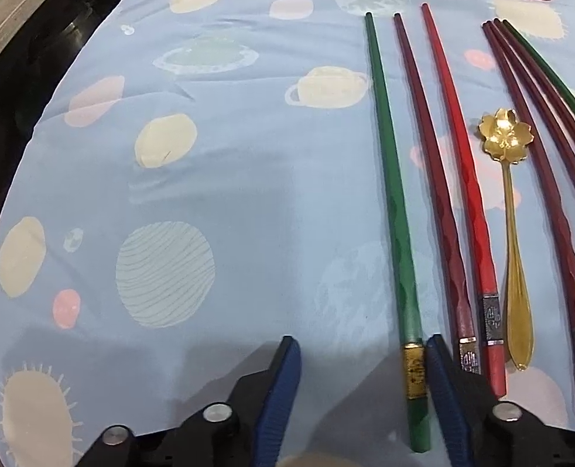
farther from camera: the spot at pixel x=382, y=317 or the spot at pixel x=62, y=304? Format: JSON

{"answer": "spot at pixel x=62, y=304"}

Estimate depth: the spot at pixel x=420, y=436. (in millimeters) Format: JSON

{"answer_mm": 105}

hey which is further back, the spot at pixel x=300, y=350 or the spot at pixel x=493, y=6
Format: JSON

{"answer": "spot at pixel x=493, y=6"}

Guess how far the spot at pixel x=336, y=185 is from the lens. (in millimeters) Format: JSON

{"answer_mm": 151}

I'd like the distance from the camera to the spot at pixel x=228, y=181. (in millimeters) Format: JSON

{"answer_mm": 160}

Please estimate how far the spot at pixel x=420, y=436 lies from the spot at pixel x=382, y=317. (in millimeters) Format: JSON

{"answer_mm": 46}

